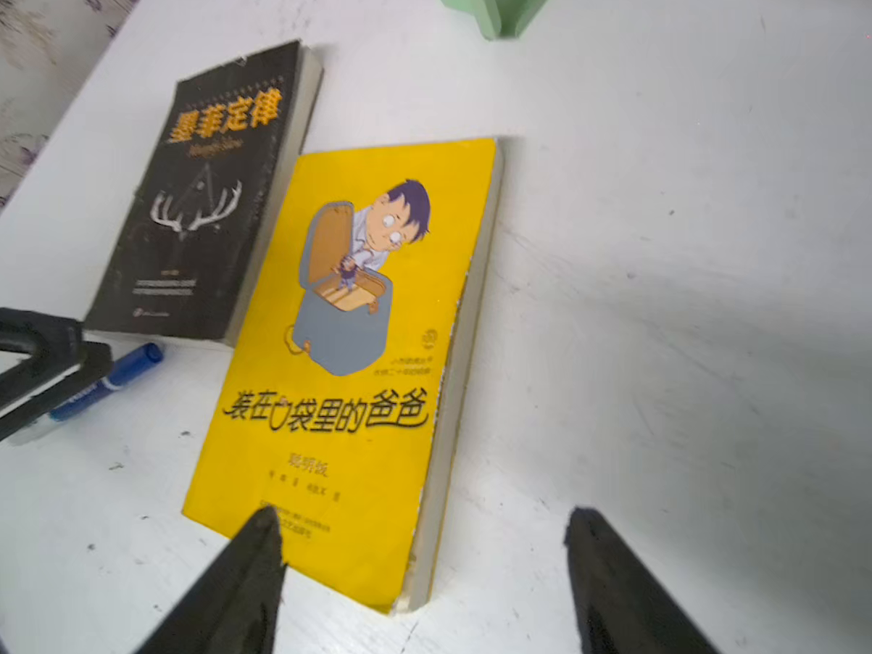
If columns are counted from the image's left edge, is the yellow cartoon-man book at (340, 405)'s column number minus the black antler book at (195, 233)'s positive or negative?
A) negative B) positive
B)
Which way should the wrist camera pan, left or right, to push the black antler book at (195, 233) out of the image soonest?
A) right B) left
A)
